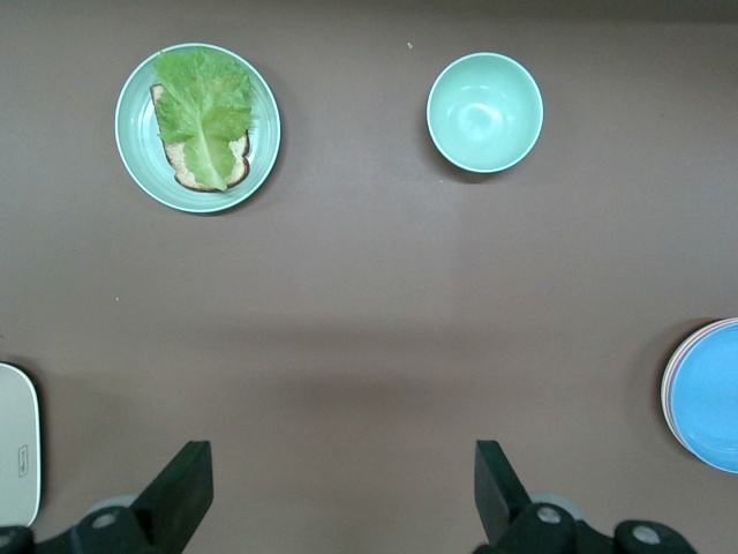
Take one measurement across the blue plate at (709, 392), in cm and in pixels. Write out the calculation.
Physical size ≈ 16.8 cm
Edges: (698, 329), (698, 458)
Apparent size = 458 - 329 = 129 px
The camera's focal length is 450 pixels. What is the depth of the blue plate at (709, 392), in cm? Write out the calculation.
Depth = focal length × physical size / apparent size = 450 × 16.8 / 129 = 58.6 cm
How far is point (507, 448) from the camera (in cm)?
60.5
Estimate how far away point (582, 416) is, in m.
0.602
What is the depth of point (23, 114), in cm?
56.0
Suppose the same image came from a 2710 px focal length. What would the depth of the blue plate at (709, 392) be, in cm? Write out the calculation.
Depth = focal length × physical size / apparent size = 2710 × 16.8 / 129 = 352.9 cm
